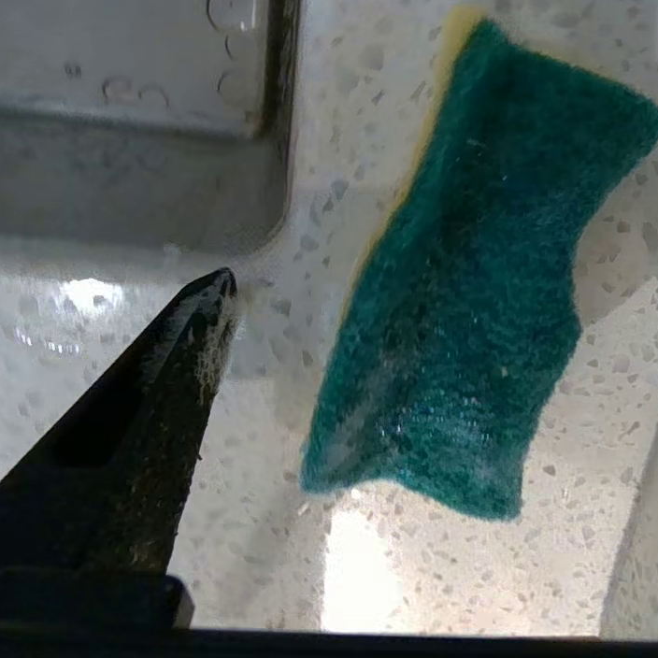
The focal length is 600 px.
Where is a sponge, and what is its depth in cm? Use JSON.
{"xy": [459, 332], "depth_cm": 12.6}
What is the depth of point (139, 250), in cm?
13.5
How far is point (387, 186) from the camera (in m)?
0.127
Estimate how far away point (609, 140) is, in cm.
12.2
